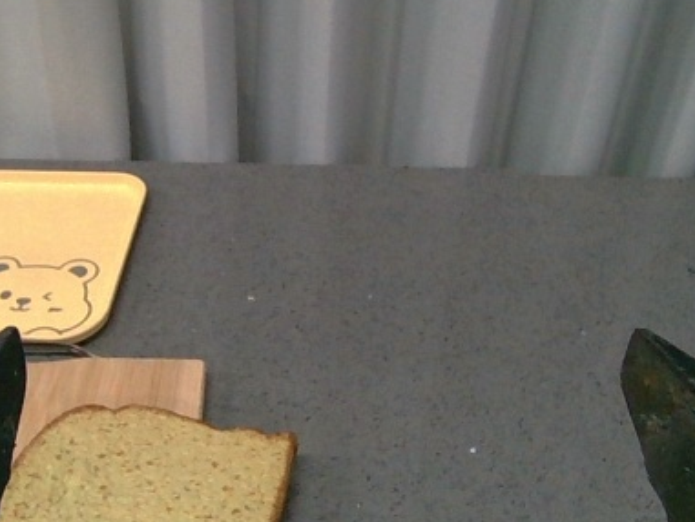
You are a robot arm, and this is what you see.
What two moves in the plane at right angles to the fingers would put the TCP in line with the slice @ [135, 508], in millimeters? Left: 65 mm; down: 251 mm
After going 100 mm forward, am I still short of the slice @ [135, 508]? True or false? True
